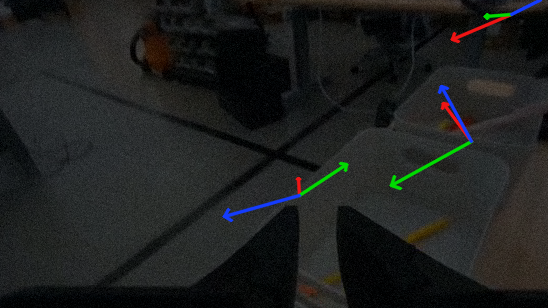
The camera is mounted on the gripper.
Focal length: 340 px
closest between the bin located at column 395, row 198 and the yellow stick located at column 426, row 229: the yellow stick
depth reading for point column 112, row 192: 187 centimeters
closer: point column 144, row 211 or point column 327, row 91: point column 144, row 211
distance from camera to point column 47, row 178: 208 centimeters
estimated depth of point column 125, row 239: 155 centimeters
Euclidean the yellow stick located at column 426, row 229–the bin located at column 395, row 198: 6 centimeters
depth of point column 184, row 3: 268 centimeters
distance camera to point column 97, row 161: 217 centimeters
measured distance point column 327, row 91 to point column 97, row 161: 170 centimeters
